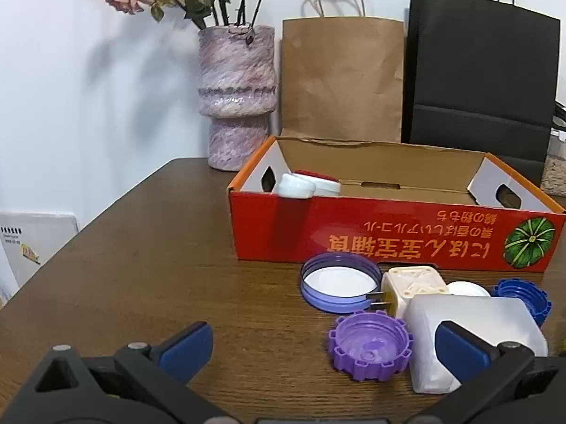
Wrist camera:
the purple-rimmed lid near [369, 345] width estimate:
2 inches
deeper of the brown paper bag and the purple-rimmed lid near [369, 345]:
the brown paper bag
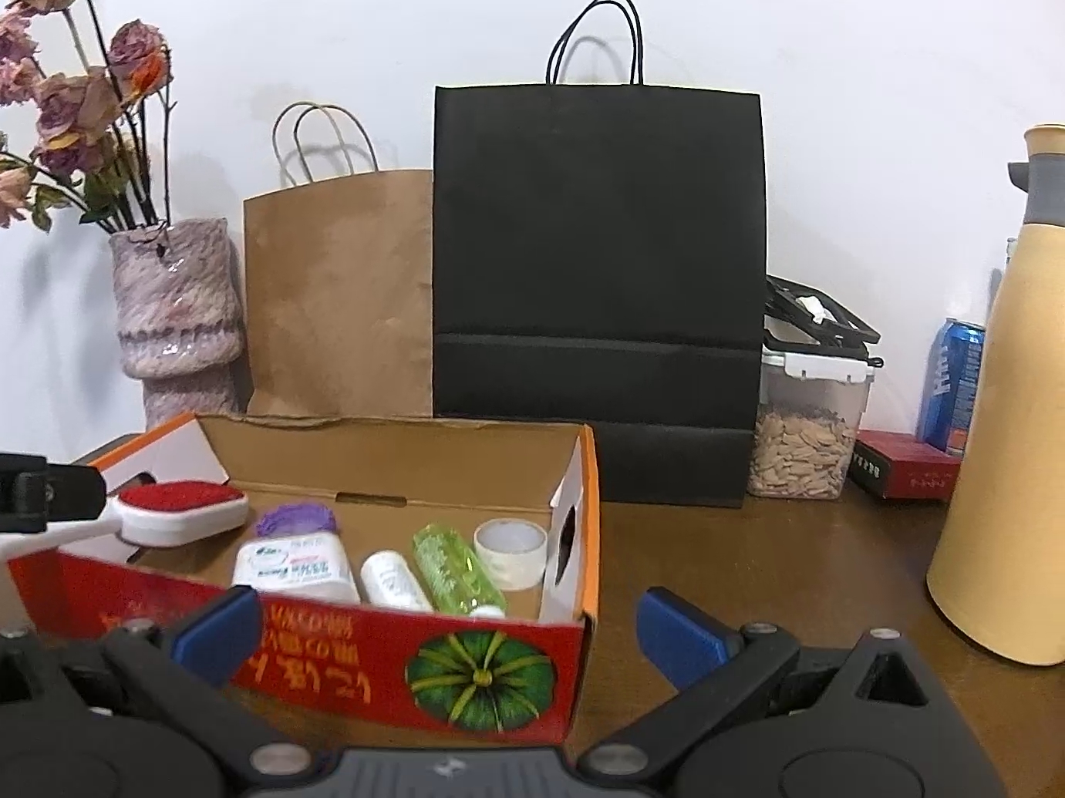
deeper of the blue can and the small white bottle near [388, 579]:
the blue can
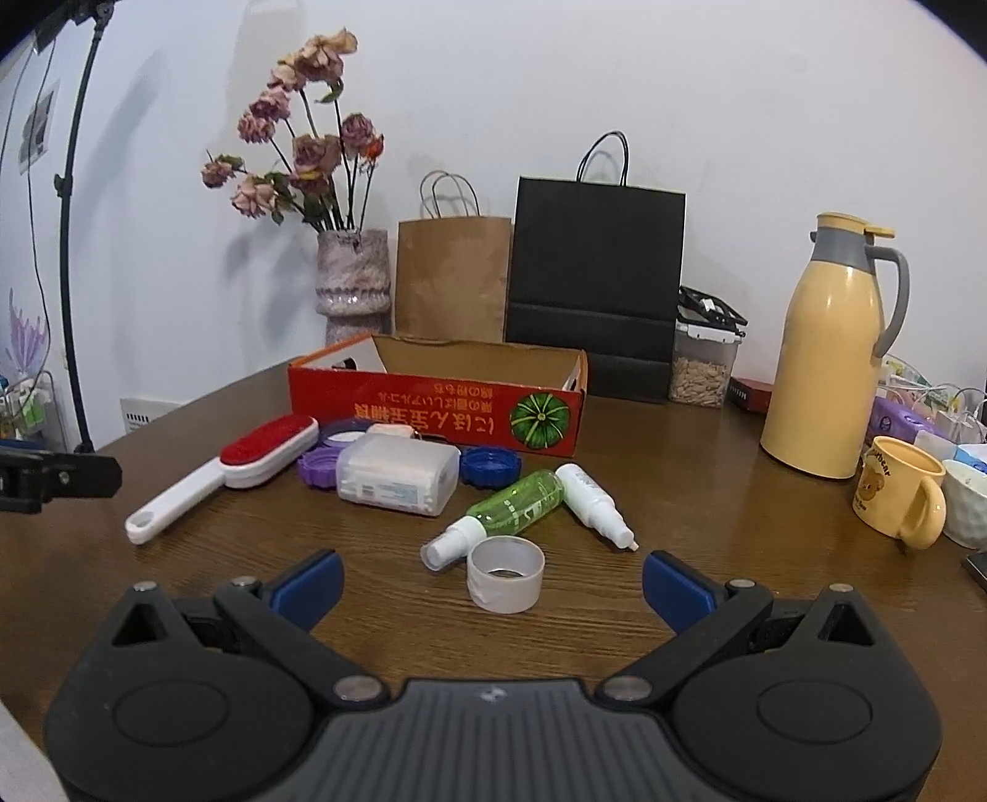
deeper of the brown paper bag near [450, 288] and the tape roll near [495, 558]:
the brown paper bag
